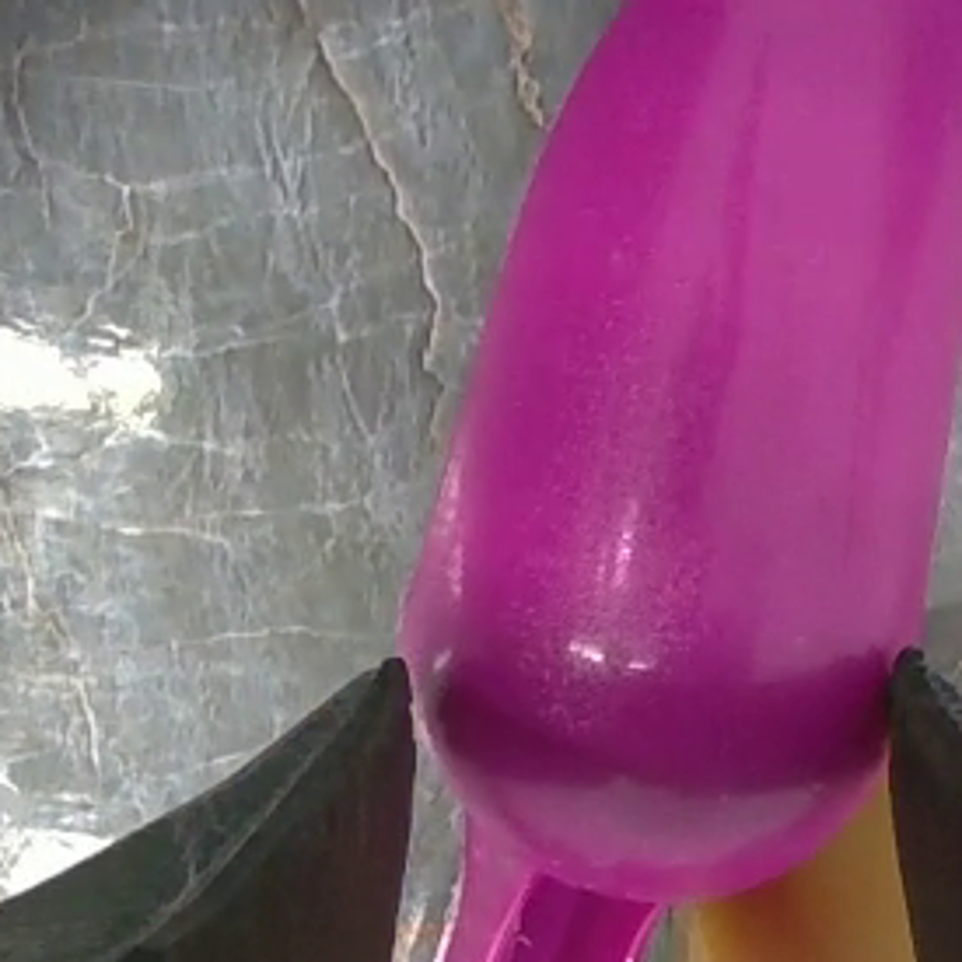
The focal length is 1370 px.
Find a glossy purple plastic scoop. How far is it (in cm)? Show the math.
Location: (662, 610)
Edge pixels: (420, 568), (884, 700)
Size in pixels = sqrt((884 - 420)**2 + (700 - 568)**2) = 482 px
Actual size ~ 5.2 cm
Distance from the camera = focal length * actual size / size in pixels = 1370 * 5.2 / 482 = 14.8 cm
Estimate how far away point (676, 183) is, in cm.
14.0
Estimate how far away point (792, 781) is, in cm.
14.3
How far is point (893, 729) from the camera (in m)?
0.15
